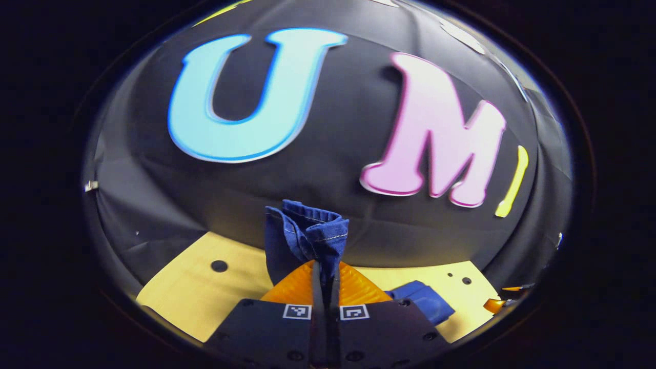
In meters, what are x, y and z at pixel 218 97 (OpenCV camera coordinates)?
(-0.201, -0.189, 0.208)

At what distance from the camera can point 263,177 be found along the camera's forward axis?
29.4 centimetres

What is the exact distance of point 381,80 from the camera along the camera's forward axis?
19.7 centimetres

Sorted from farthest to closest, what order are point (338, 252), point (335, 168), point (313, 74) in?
point (335, 168), point (313, 74), point (338, 252)

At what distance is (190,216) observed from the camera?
0.358 meters

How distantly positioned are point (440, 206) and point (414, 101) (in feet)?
0.896

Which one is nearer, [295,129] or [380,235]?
[295,129]

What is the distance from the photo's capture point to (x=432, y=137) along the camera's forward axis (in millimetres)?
238

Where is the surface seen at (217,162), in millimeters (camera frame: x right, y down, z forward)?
(-224, -57, 278)

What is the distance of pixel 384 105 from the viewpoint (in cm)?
21.9

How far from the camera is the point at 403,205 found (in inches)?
12.53

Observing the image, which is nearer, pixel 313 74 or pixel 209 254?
pixel 313 74

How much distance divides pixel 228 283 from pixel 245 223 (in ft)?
0.617

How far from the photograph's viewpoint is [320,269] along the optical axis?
109mm

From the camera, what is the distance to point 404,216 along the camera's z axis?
334mm

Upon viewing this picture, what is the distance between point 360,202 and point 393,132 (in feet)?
0.532

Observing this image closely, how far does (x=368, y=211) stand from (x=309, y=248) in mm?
223

